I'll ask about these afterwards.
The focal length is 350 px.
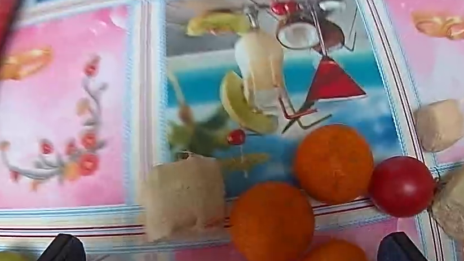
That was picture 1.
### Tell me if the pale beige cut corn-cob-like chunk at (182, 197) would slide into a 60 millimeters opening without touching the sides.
Yep

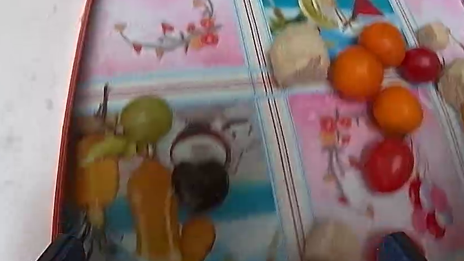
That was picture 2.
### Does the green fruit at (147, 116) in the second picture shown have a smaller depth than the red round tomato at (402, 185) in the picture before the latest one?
Nope

